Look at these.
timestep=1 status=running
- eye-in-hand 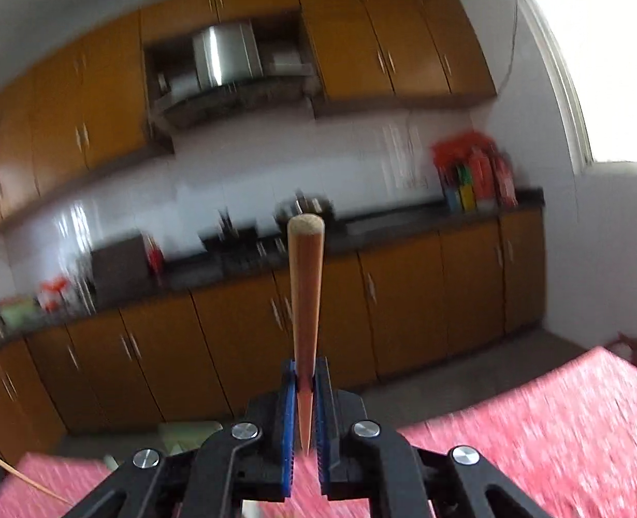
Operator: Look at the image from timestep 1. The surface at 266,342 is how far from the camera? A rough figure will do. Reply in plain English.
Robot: Close to 1.4 m.
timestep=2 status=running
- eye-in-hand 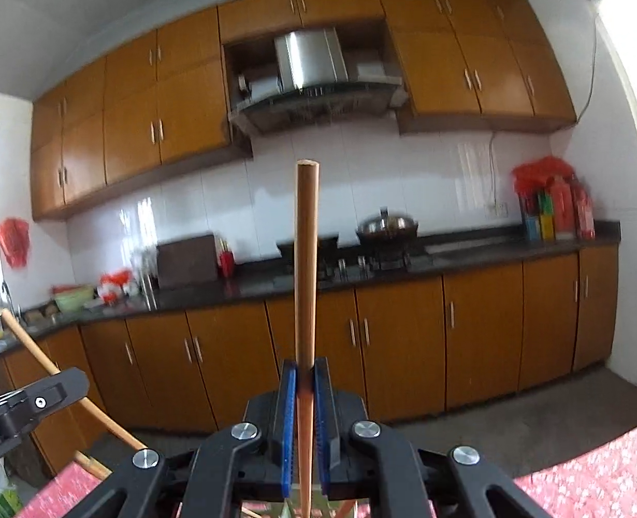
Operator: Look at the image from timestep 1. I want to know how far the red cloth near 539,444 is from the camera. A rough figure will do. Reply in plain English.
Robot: Its depth is about 0.3 m.
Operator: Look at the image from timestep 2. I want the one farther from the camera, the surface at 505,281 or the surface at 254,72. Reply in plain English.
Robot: The surface at 254,72 is more distant.
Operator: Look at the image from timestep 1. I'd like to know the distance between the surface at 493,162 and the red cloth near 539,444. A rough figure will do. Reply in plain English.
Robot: 1.7 m or so.
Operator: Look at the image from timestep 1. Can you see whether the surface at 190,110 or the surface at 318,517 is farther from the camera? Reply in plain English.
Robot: The surface at 190,110 is more distant.
